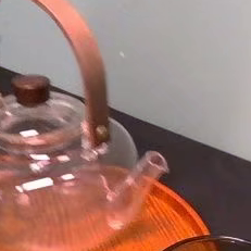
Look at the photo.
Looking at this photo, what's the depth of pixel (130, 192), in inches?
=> The camera is 12.1in from pixel (130, 192).
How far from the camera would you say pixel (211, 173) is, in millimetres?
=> Somewhere near 438mm.
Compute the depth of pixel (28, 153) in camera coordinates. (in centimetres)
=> I'd say 31.5cm.
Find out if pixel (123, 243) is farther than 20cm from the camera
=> Yep.
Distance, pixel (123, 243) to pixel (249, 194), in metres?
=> Straight line: 0.135m.
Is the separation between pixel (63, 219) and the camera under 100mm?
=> Nope.
